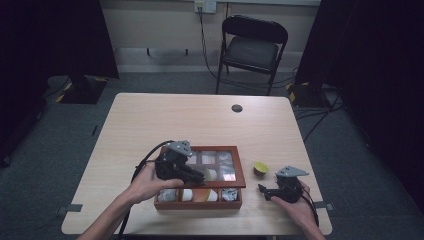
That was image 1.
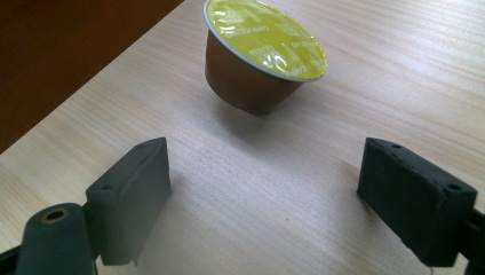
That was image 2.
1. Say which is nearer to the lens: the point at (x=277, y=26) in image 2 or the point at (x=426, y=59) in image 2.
The point at (x=277, y=26) in image 2 is nearer the lens.
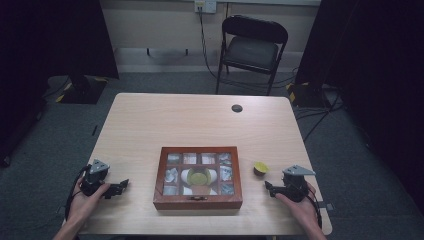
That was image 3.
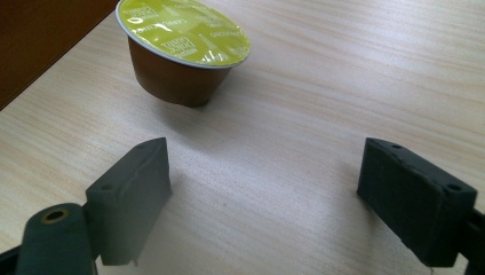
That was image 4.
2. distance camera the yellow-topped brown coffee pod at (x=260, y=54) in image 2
I'd say 8.6 centimetres.
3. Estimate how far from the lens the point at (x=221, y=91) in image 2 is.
It's 10.3 centimetres away.
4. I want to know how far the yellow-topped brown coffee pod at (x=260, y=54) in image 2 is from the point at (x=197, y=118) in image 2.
The distance is about 5.0 centimetres.
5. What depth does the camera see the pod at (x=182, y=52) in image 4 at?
Roughly 8.7 centimetres from the viewpoint.
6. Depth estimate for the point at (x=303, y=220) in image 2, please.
Close to 9.9 centimetres.
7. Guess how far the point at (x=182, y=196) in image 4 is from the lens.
Depth: 10.3 centimetres.
